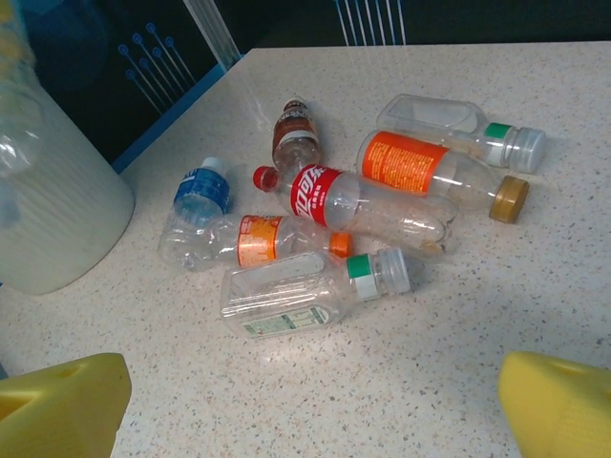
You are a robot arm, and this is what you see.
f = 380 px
Which way, left or right, should you tell someone standing in front of the camera and facing it to turn so the green-label bottle near 459,127 is straight ahead?
Answer: Left
Which edge of the image, right or left, is the orange-label bottle near 410,163 closer to than the gripper is?
Answer: Right
On which side of the blue-label bottle near 200,197, right or left as the camera sees it, should a brace go so it doesn't tip when the gripper pushes it sideways?
Answer: Left
If the robot kept only the left half of the image, would the orange-label bottle near 410,163 still be visible?
Answer: No
If a vertical line is drawn on the image halfway between the brown bottle near 296,129 and the blue-label bottle near 200,197, is the brown bottle near 296,129 to its left or right?
Answer: Right
If the aim is to nudge the small orange bottle near 259,239 so it ends up further from the green-label bottle near 459,127, should the gripper contact the small orange bottle near 259,239 on its right or left side from the camera's perspective?
Answer: Right
